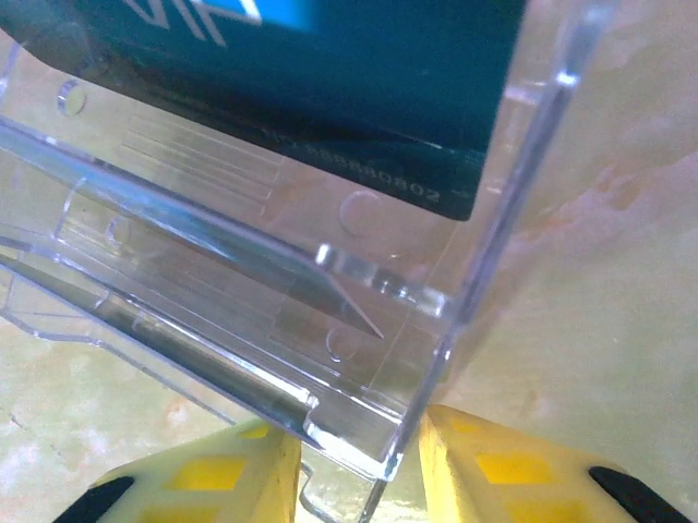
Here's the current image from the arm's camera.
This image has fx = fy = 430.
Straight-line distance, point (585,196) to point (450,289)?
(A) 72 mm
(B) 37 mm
B
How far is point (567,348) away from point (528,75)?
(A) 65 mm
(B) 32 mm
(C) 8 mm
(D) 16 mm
A
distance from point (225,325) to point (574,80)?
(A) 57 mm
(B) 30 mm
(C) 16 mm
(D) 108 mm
D
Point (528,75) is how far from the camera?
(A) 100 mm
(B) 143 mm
A
